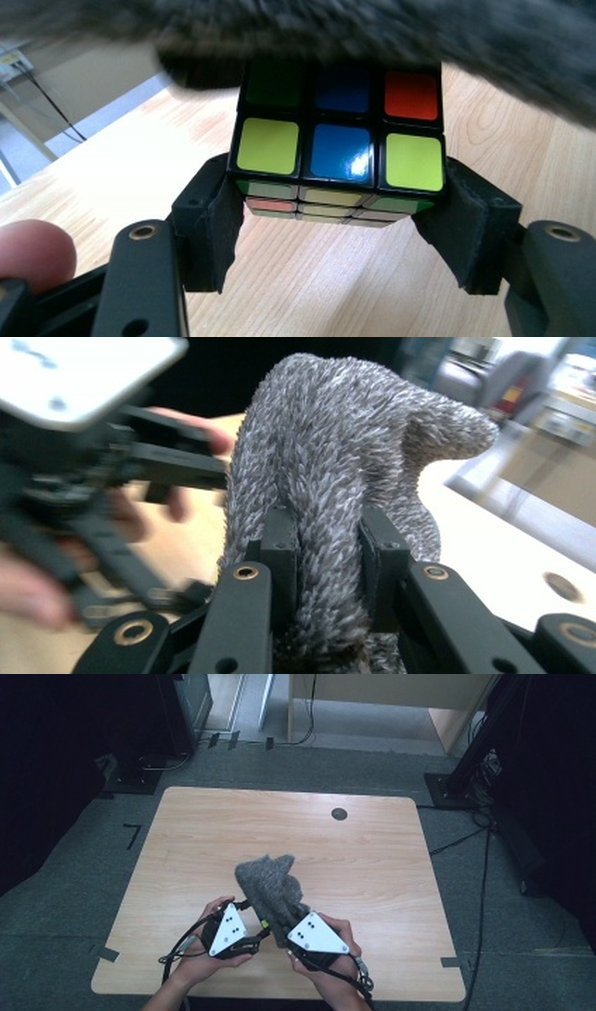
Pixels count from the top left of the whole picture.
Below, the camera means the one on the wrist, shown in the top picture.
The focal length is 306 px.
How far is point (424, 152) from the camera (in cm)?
8.3
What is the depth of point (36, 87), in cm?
121.4
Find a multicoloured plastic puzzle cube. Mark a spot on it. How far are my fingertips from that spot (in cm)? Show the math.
Where the fingertips would meet: pixel (324, 188), depth ≈ 11.4 cm
Multicoloured plastic puzzle cube: pixel (341, 141), depth ≈ 8.4 cm
Forward = object depth - fingertip depth = 8.4 - 11.4 = -3.0 cm
Right of the fingertips ≈ 0.2 cm
Down from the fingertips ≈ -1.5 cm
Total distance = sqrt(forward^2 + right^2 + down^2) = sqrt((-3.0)^2 + 0.2^2 + (-1.5)^2) = 3.4 cm
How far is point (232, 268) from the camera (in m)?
0.220
